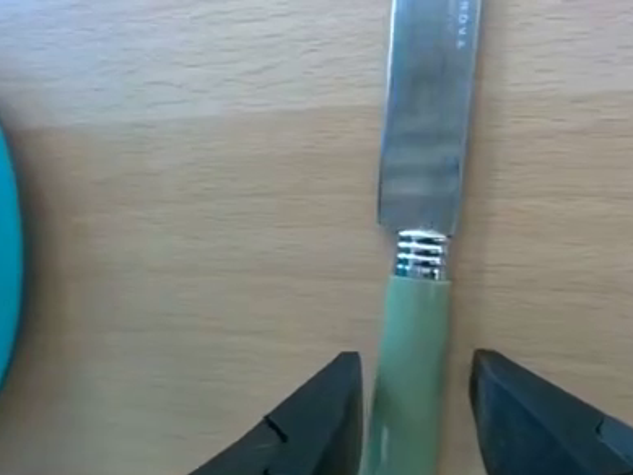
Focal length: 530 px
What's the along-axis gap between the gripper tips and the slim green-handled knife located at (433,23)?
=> 26 mm
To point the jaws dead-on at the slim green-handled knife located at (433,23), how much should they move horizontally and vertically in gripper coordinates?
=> 1 mm to the right, 69 mm up
